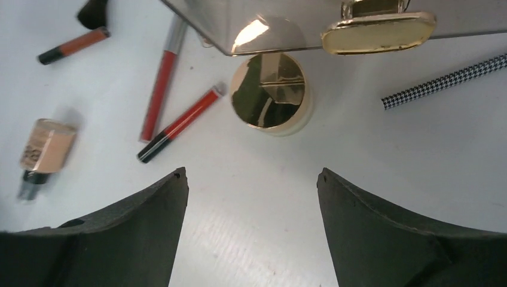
Sweeping your eyes right to left across the picture, which one do you see second, the round gold compact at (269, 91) or the beige foundation bottle at (49, 143)?
A) the beige foundation bottle
B) the round gold compact

A

If y grows downward from the top of the photo, does the round gold compact have a smaller y than the beige foundation bottle at (49, 143)?
A) yes
B) no

A

If this were one lens of a stereo pair, which would show the smaller disparity between left and right images: the beige foundation bottle at (49, 143) or the round gold compact?
A) the round gold compact
B) the beige foundation bottle

B

Suppose the round gold compact gets towed away from the beige foundation bottle at (49, 143). Which side of the round gold compact is at the back, right or left?
A) right
B) left

B

Scanning the photo from top to bottom, do you reach the beige foundation bottle at (49, 143) after the round gold compact?
A) yes
B) no

A

If the beige foundation bottle at (49, 143) were perfectly sharp in this shot, would any blur on the round gold compact come from it being in front of the focus or behind the focus?
A) behind the focus
B) in front of the focus

B

